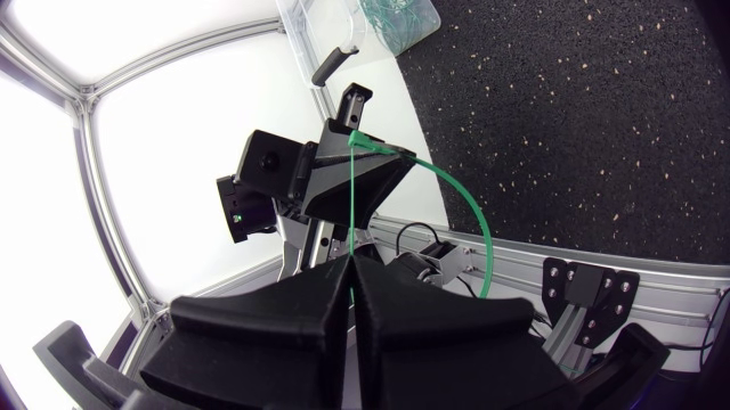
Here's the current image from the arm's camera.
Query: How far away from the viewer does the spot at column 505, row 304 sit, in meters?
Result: 0.040
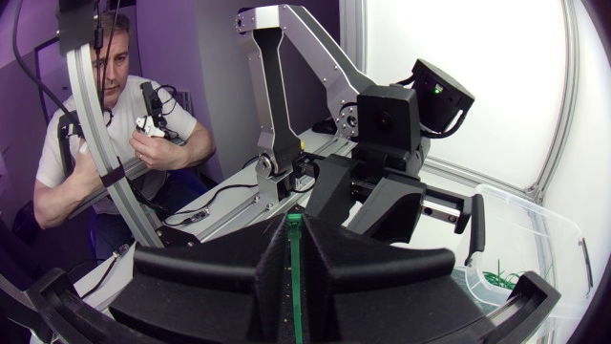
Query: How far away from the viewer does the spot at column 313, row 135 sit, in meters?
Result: 0.845
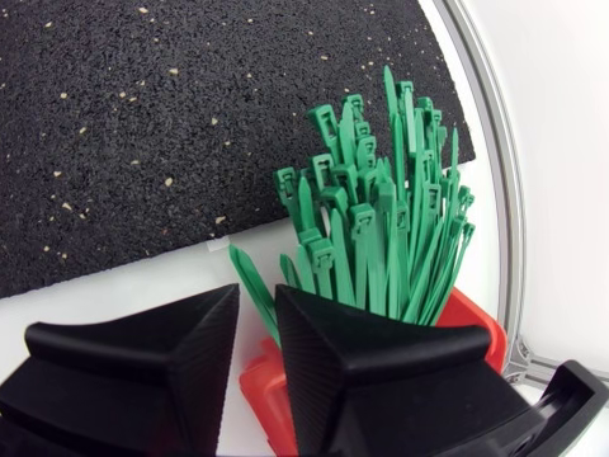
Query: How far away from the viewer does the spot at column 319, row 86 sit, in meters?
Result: 0.196
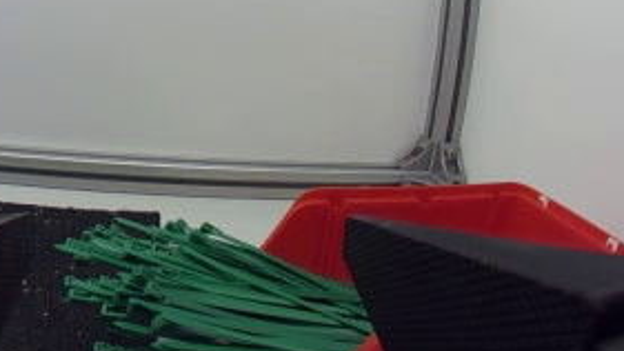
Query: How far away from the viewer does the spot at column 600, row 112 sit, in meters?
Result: 0.428
